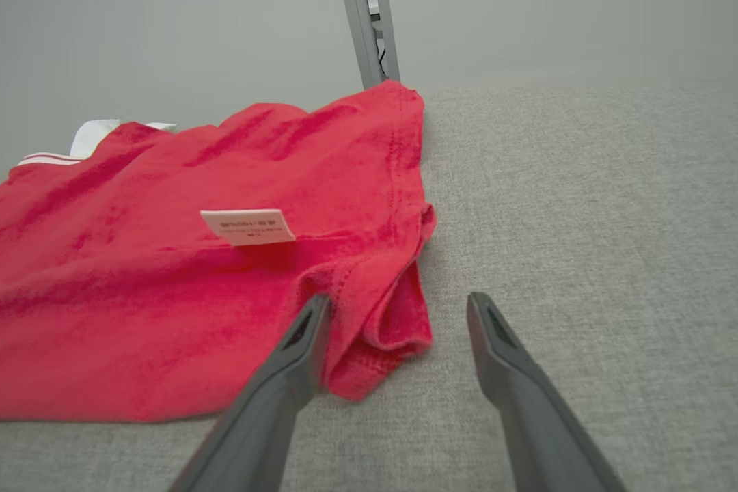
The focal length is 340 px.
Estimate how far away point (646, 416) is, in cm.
9.5
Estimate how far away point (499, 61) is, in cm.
56.8
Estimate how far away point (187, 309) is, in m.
0.141
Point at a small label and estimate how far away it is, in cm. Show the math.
Position in the image: (249, 227)
Endpoints: (211, 228), (287, 226)
Apparent span = sqrt((287 - 211)^2 + (228 - 226)^2) = 76 px
True span: about 2.9 cm
Depth = focal length * true span / apparent span = 340 * 2.9 / 76 = 13.0 cm
